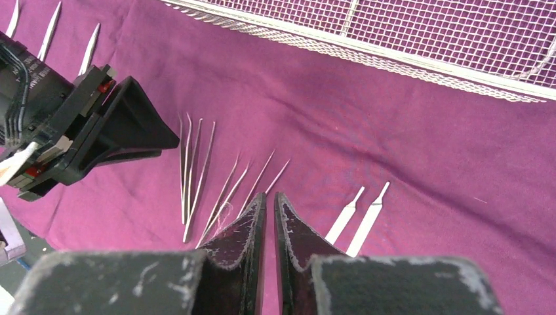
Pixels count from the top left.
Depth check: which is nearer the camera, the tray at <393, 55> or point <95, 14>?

Should be the tray at <393, 55>.

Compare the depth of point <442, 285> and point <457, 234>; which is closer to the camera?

Point <442, 285>, it seems.

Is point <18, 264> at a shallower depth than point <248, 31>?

no

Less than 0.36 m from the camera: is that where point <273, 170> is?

yes

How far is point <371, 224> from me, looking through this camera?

Somewhere near 0.25 m.

